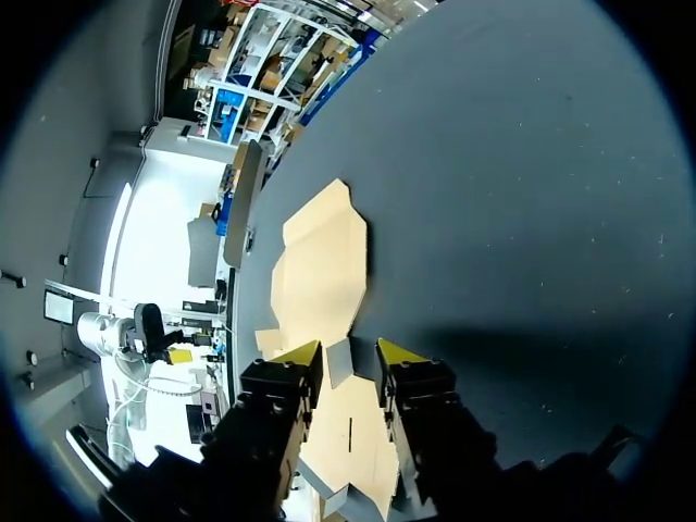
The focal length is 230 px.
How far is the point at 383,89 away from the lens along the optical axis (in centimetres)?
22.9

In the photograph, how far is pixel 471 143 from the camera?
131mm

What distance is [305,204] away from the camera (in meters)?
0.359

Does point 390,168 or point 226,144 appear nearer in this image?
point 390,168

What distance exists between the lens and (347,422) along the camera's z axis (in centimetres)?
19.1

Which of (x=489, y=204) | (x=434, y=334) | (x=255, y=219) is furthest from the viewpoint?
(x=255, y=219)

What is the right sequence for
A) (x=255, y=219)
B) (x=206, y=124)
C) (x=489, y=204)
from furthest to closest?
(x=206, y=124)
(x=255, y=219)
(x=489, y=204)

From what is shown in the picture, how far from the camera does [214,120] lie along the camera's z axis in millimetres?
2565

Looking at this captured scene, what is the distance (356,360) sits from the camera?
7.89 inches

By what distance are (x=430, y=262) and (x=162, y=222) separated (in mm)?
3761

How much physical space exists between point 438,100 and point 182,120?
4.413m

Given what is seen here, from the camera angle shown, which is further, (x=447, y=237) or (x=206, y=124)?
(x=206, y=124)

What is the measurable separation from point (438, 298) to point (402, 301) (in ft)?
0.106

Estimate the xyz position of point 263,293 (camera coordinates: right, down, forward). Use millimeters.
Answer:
(-195, 72, 489)

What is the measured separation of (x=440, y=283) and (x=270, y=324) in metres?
0.371

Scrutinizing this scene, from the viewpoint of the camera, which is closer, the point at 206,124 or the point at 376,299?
the point at 376,299

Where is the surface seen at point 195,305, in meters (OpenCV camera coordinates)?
(-1.039, 0.294, 1.265)

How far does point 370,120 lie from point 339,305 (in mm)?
221

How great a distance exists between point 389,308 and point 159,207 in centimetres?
383.9

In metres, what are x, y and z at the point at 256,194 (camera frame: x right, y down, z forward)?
(-0.949, -0.676, 2.111)

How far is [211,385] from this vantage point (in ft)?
7.837

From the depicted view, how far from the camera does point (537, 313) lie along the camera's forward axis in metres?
0.087

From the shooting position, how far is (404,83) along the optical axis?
0.652ft
